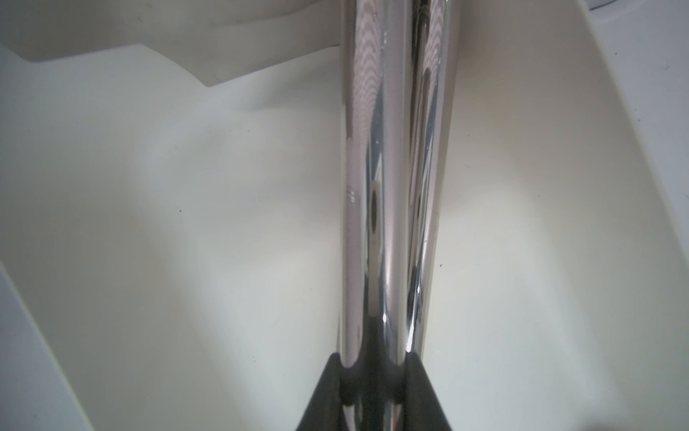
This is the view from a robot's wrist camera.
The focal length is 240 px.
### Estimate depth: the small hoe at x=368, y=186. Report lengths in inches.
approximately 4.3 inches

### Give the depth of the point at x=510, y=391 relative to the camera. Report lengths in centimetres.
approximately 17.2 centimetres

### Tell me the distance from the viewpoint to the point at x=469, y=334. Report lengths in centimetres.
approximately 17.3 centimetres

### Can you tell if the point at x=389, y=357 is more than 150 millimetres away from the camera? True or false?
false

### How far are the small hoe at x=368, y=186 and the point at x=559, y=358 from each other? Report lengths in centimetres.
approximately 17.9 centimetres

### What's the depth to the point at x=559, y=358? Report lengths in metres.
approximately 0.166 metres

